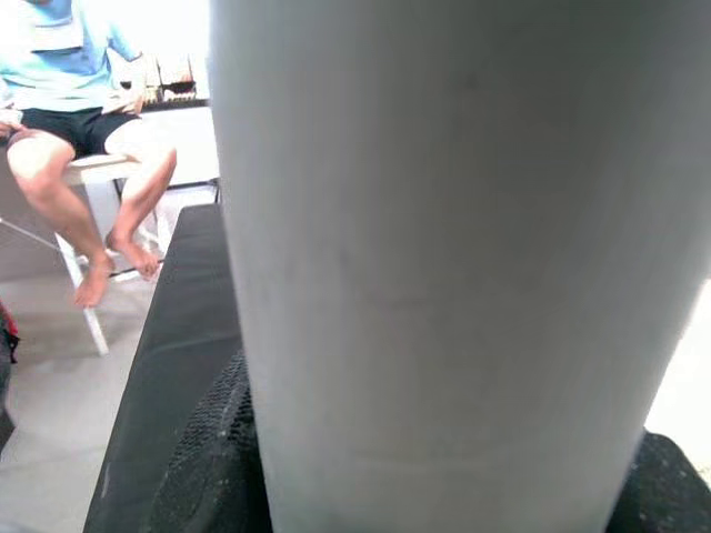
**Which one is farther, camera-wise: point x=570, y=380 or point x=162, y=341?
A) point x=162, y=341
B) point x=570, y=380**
A) point x=162, y=341

